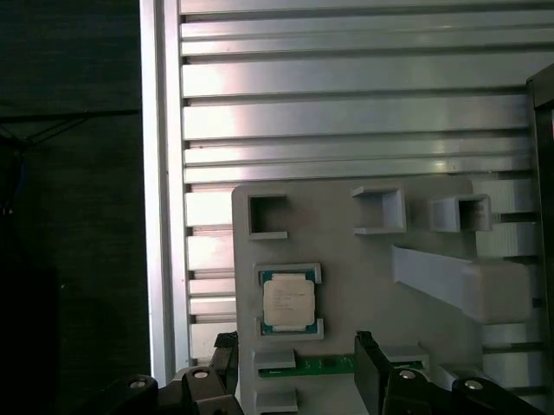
Judging from the image, how far is the green circuit strip located at (305,368) from the grey holder located at (371,277)? Roughly is fine.
approximately 0.10 meters
What distance is the surface at (377,78) from the camera at? Roughly is fine.
approximately 0.32 meters
Find the depth of the surface at (63,250). Roughly is fine.
approximately 1.16 meters
Of the cpu located at (289,302) and the surface at (105,300), which sits deeper in the scene?
the surface at (105,300)
